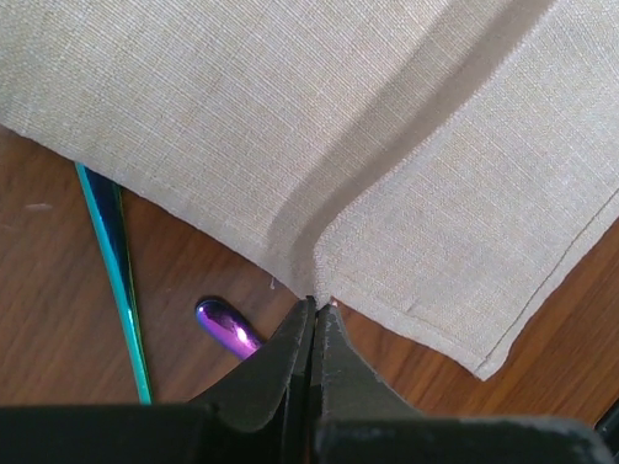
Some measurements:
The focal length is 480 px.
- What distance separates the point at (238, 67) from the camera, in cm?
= 14.3
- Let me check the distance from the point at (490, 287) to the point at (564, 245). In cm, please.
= 3.8
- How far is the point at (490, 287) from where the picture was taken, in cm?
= 20.0
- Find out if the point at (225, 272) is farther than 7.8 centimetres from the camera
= yes
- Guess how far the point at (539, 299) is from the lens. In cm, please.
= 21.0
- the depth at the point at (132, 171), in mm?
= 148
